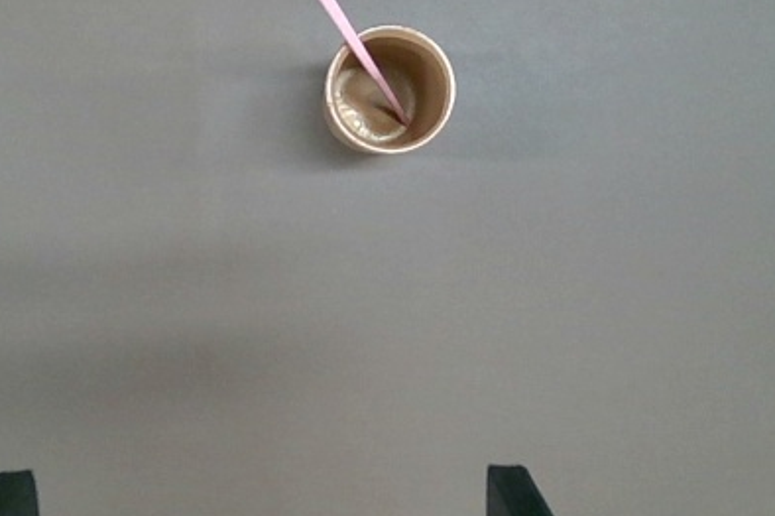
Q1. In the image from the wrist camera, what shift lines the gripper up on the orange-brown cup? I need it in cm.
A1. 8.4 cm right, 11.0 cm up

Q2. how far forward along the gripper's axis is the orange-brown cup relative to the finger tips
I need it in cm.
A2. 37.1 cm

